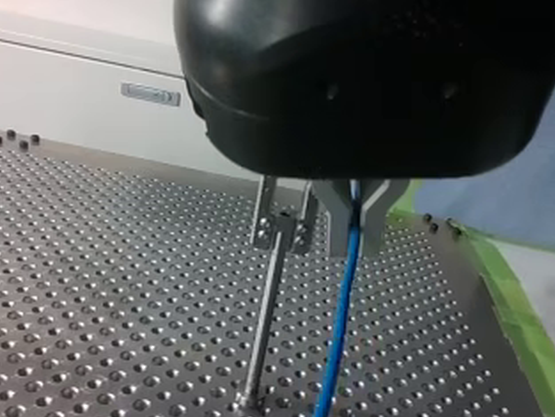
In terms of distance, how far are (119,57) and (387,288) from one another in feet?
2.697

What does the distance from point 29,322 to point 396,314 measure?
27.7cm

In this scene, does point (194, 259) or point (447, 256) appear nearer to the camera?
point (194, 259)

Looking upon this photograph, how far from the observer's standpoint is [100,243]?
0.470 metres

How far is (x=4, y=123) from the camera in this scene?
3.800 ft

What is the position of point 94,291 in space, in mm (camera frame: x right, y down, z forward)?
(-133, 61, 403)

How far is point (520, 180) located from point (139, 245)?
681mm

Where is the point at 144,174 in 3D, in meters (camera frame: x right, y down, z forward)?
(-0.155, -0.039, 0.643)

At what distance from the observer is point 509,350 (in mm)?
426

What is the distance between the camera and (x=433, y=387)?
0.366 metres

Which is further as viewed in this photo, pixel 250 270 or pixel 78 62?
pixel 78 62

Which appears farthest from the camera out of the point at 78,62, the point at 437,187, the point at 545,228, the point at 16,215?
the point at 78,62

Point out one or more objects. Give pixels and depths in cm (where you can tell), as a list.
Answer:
- blue cable (337, 323)
- post (263, 323): 30.2 cm

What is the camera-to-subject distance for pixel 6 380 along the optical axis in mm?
308

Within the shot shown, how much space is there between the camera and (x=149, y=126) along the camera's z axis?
1139mm

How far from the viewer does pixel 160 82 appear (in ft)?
3.622

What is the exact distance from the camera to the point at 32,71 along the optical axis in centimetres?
111.6

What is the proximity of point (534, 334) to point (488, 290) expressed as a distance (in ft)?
0.244
